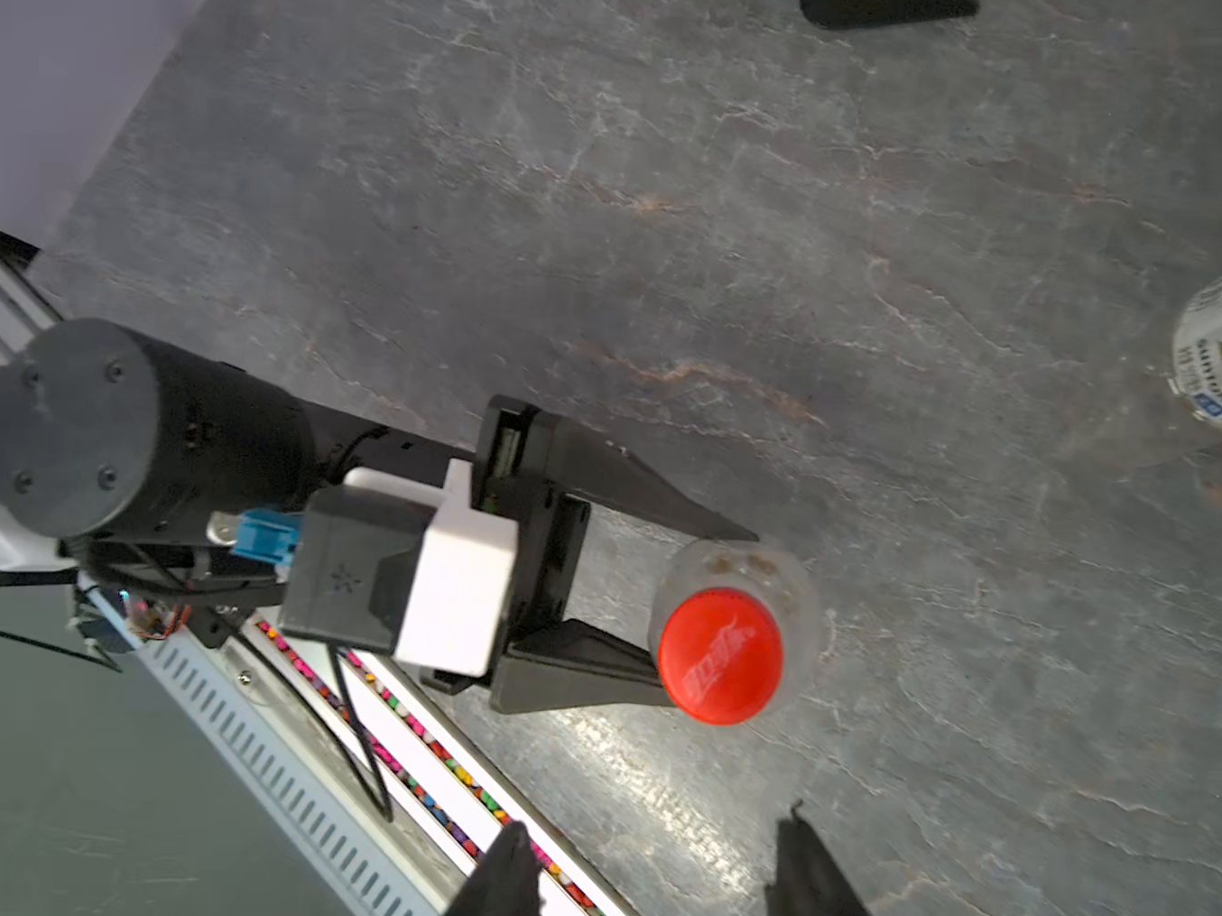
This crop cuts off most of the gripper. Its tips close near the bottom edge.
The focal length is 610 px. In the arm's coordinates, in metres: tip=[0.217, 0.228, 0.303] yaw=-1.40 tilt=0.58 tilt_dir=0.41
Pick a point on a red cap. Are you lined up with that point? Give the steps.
Red cap: at (720, 655)
Going straight down, the gripper lands at: (724, 648)
Error right in the image ≈ 0.008 m
Error up in the image ≈ 0.025 m
Image right, in the arm's axes = (cos(yaw), sin(yaw)) = (cos(-1.40), sin(-1.40)) = (0.170, -0.985)
Image up, in the arm's axes = (-sin(yaw), cos(yaw)) = (0.985, 0.170)
Move = error right × image right + error up × image up = 0.008 × (0.170, -0.985) + 0.025 × (0.985, 0.170) = (0.026, -0.004) m
Goal = tip + move = (0.217, 0.228) + (0.026, -0.004) = (0.243, 0.224) m
Distance to move = √(0.026² + (-0.004)²) = 0.026 m
Lined up (within 0.02 m)? 0.026 ≥ 0.02, so no
